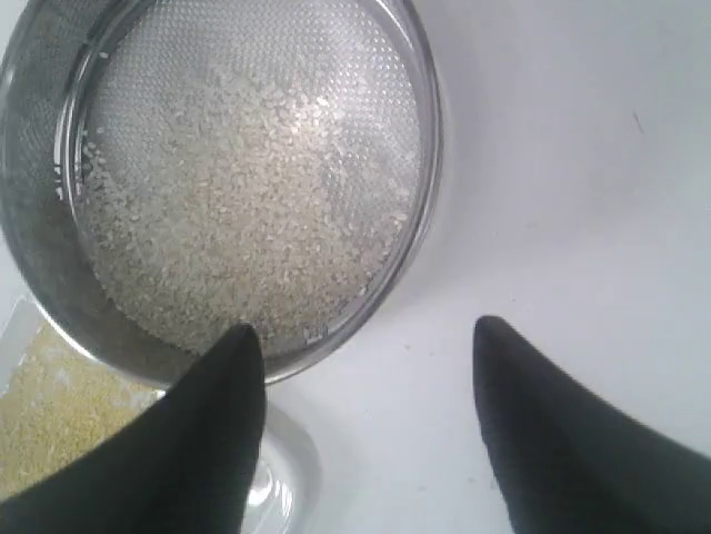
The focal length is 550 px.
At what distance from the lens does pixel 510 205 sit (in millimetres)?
234

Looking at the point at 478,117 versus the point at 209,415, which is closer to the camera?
the point at 209,415

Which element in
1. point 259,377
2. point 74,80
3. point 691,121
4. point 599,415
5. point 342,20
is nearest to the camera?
point 599,415

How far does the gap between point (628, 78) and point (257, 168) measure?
16.6 cm

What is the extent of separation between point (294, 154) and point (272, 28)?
0.061 meters

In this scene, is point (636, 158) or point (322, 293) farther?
point (322, 293)

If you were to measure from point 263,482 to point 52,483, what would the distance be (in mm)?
215

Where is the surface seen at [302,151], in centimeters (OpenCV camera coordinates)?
(-2.4, -4.3, 26.0)

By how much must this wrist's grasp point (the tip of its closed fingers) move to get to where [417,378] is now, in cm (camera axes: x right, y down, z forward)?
(2.7, 2.7, 12.5)

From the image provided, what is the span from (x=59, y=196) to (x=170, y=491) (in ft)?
0.874

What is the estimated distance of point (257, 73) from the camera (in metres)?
0.266

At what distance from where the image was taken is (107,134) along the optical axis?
0.956 feet

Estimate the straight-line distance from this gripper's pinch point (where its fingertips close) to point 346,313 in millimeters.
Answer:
131

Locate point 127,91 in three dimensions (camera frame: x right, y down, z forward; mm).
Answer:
(-118, -79, 288)

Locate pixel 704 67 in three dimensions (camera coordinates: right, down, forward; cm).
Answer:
(13.6, -6.8, 21.3)

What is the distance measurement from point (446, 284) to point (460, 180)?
46 millimetres

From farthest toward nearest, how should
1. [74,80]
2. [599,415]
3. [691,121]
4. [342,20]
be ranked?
[74,80] > [342,20] > [691,121] > [599,415]

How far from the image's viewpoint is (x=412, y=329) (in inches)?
9.69

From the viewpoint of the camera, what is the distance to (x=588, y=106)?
8.88 inches

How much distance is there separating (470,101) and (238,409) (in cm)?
18.4

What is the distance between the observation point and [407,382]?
247mm

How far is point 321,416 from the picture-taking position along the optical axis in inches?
10.16

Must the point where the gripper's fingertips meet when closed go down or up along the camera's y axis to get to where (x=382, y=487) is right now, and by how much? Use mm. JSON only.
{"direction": "down", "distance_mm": 77}

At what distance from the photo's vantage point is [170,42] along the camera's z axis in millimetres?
280

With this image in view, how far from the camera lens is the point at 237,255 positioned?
26.9cm

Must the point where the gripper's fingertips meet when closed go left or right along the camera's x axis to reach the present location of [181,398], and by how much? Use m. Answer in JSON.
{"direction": "left", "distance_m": 0.030}
